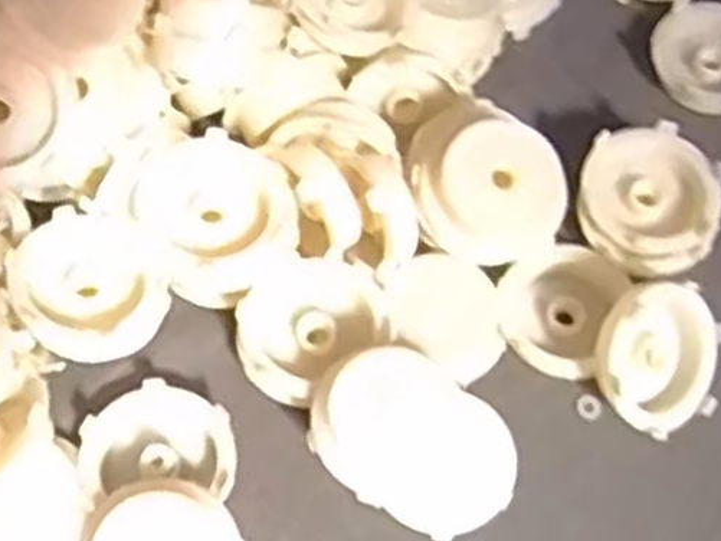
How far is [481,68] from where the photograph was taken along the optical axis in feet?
1.513

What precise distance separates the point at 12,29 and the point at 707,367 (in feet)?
0.922

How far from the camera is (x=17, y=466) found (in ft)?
1.199

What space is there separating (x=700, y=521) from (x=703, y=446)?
0.091 ft

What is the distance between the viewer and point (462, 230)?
1.310 feet

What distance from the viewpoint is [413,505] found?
380mm

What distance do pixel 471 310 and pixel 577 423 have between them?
0.194 feet

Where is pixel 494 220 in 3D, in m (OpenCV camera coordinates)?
(0.049, -0.018, 0.399)

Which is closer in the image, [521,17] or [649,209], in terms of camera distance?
[649,209]

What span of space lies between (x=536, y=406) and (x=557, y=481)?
2.9 centimetres

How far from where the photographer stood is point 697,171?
0.429m

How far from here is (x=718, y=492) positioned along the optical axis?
1.296 feet

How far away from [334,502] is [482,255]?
10.9 cm

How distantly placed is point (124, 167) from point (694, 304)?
216 mm

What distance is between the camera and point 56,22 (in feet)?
1.245

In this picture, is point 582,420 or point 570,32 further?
point 570,32

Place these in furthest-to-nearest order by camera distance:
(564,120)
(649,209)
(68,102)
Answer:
(564,120)
(649,209)
(68,102)

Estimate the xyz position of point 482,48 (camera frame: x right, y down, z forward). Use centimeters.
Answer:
(5.1, -9.3, 45.9)

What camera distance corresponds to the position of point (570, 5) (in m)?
0.500

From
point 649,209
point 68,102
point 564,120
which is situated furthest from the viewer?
point 564,120

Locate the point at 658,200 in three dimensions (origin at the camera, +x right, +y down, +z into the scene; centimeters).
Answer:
(11.9, -2.8, 43.3)

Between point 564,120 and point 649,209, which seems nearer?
point 649,209

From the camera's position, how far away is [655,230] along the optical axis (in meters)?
0.430
